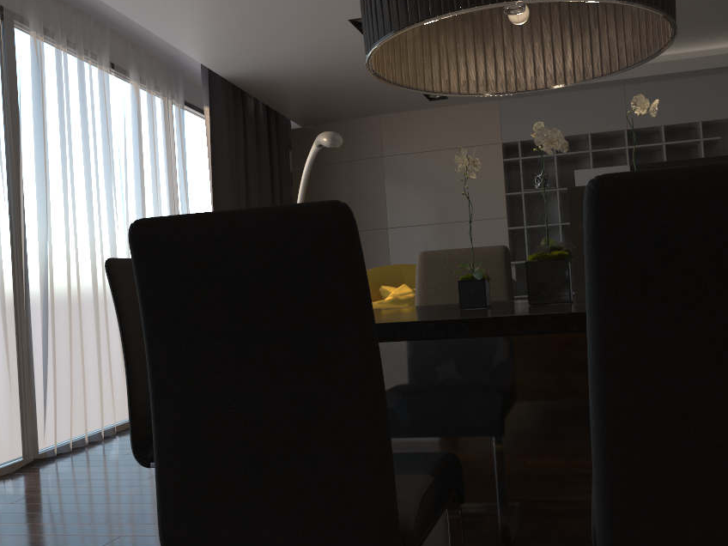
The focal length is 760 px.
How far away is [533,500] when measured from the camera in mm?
1898

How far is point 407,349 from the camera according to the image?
200 centimetres

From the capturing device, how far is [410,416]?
2.00 meters

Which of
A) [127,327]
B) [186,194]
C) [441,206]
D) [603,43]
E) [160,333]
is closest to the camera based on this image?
[160,333]

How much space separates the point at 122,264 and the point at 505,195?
522 centimetres

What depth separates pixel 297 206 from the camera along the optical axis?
3.66 ft

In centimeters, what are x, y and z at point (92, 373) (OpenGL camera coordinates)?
(-166, -62, -479)

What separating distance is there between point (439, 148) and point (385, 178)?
0.61 metres

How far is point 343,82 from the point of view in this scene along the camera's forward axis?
6.13 metres

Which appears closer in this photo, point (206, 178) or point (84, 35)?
point (84, 35)

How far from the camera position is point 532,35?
1810 mm

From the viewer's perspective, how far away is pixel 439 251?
9.79ft

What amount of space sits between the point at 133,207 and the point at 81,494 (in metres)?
2.44

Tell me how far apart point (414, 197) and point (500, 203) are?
2.74ft

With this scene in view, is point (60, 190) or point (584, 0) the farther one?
point (60, 190)

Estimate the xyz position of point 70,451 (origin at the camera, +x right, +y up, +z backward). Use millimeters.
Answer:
(-1693, -1038, -4551)

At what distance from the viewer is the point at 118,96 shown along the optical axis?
5321mm

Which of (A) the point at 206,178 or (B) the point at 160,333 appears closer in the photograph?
(B) the point at 160,333

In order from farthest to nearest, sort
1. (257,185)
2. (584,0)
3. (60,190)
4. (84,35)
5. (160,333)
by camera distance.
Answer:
(257,185) → (84,35) → (60,190) → (584,0) → (160,333)

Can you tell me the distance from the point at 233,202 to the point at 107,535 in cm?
360

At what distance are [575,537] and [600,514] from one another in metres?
0.91

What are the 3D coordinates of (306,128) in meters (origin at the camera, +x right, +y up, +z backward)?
(-0.57, 1.46, -7.69)

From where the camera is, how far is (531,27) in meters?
1.75
